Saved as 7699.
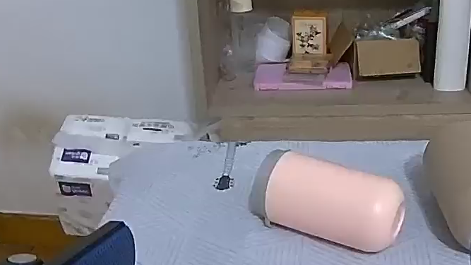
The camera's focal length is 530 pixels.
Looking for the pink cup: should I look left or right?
right

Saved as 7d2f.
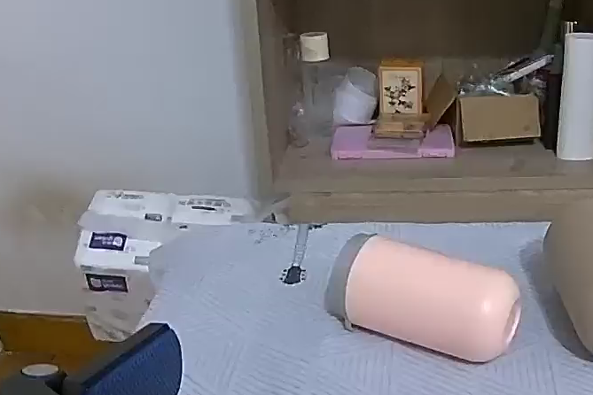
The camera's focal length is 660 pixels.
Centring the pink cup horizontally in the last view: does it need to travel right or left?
left

